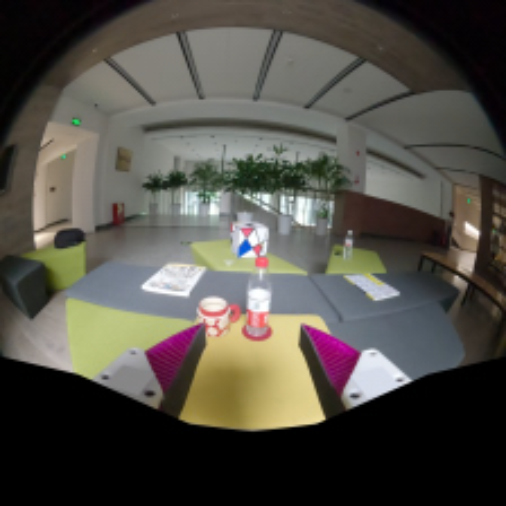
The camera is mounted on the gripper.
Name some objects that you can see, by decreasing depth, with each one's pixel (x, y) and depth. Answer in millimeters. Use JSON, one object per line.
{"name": "green potted plant", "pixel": [177, 179], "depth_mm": 5646}
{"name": "green potted plant", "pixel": [154, 184], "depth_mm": 5586}
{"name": "red fire extinguisher box", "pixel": [118, 208], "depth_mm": 4334}
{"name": "green potted plant", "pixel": [292, 177], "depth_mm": 3974}
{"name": "green potted plant", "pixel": [326, 172], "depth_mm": 3940}
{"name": "green potted plant", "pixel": [247, 175], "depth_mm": 3821}
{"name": "gray green ottoman", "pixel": [362, 260], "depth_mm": 1463}
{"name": "colorful patterned box", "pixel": [247, 240], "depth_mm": 1307}
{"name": "white magazine", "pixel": [175, 278], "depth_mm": 922}
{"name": "white magazine", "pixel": [376, 290], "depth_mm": 918}
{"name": "red and white mug", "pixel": [213, 312], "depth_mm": 489}
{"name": "plastic bottle", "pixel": [258, 290], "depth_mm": 482}

